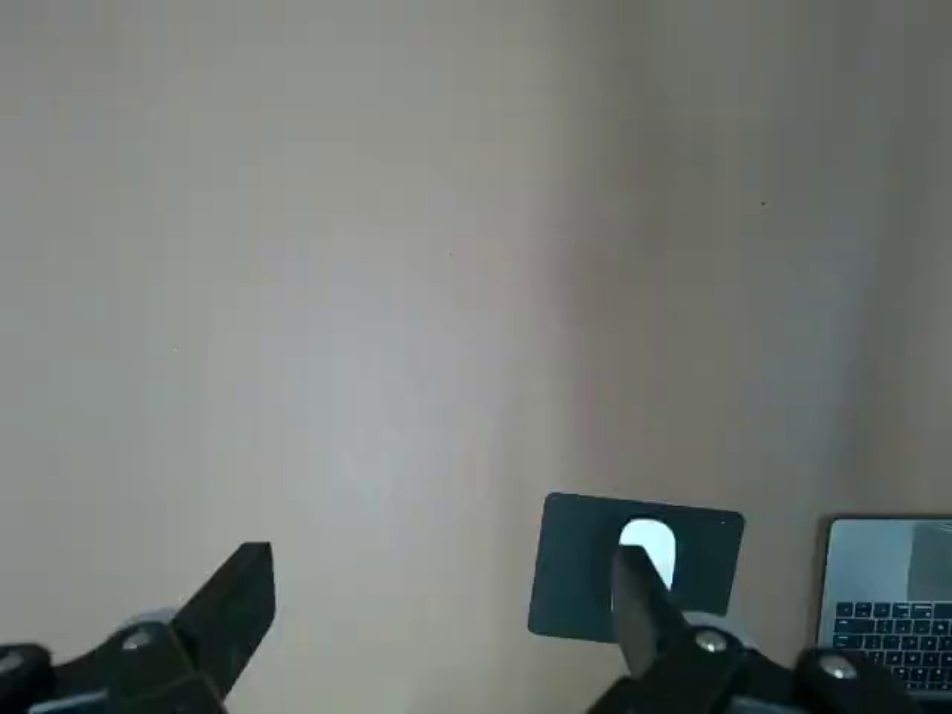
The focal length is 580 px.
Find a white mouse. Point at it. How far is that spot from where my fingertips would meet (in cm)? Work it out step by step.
Where the fingertips would meet: pixel (448, 552), depth ~ 15.6 cm
White mouse: pixel (649, 534), depth ~ 58.6 cm
Ahead = object depth - fingertip depth = 58.6 - 15.6 = 43.0 cm
Right of the fingertips ~ 18.2 cm
Down from the fingertips ~ 12.2 cm
Distance = sqrt(ahead**2 + right**2 + down**2) = sqrt(43.0**2 + 18.2**2 + 12.2**2) = 48.3 cm
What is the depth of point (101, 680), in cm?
8.7
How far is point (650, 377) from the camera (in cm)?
57.3
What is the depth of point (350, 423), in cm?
58.9
